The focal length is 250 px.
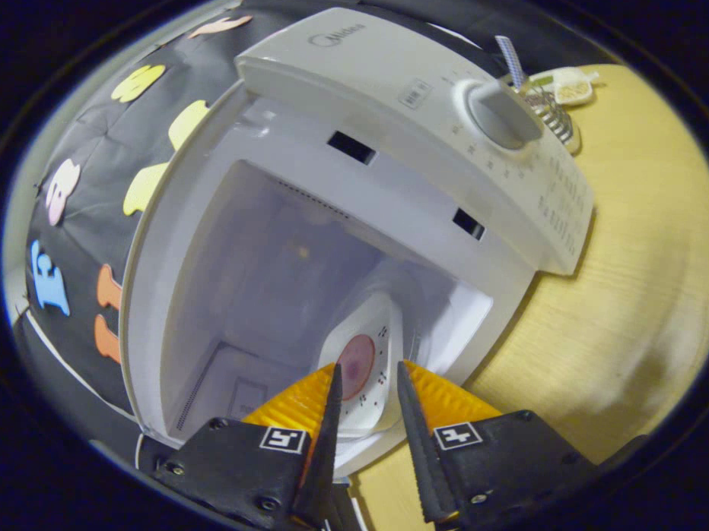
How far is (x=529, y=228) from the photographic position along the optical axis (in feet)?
0.341

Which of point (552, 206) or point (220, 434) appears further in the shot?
point (552, 206)

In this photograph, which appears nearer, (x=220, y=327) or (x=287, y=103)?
(x=287, y=103)

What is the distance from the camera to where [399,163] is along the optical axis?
10.7 centimetres

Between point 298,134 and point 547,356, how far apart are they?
213mm

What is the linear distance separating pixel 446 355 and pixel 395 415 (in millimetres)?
61

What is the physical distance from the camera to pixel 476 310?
0.487ft

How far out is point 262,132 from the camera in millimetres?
90

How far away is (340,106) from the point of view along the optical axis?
3.15 inches

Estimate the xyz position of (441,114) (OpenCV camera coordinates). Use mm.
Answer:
(35, -69, 75)

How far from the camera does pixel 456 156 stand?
8.5 cm

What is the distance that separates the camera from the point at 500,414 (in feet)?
0.222

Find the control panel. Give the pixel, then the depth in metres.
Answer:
(477, 134), 0.080 metres

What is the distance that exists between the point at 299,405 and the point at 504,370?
0.150 meters

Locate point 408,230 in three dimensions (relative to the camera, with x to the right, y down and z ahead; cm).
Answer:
(2.7, -2.0, 11.8)

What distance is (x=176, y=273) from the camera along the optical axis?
10.0 centimetres

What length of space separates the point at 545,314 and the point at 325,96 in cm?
20.4
